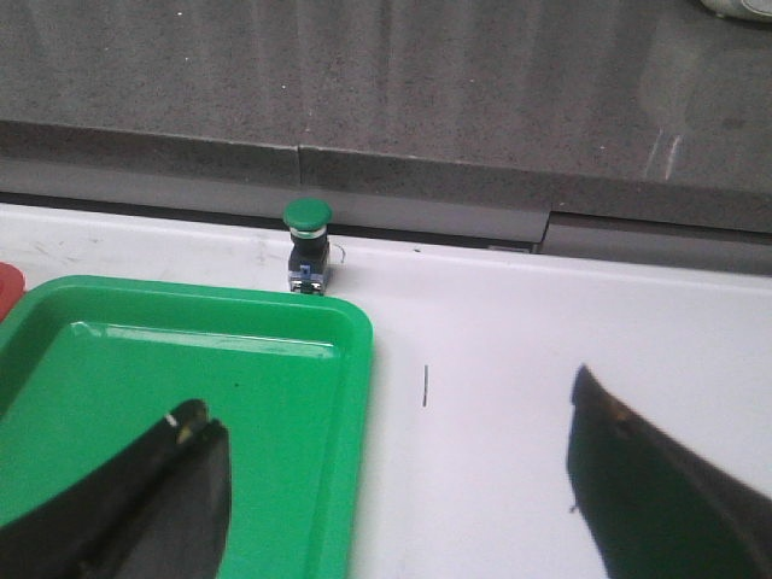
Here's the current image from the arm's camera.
[request] If this photo were cut into a left photo and a right photo, which one, right or left, would the green tray @ x=103, y=355 mostly fit into?
[reply] left
[request] Which direction in the camera image, right or left, would you advise sending the gripper so it ends up nearer the green button @ x=309, y=214?
[reply] left
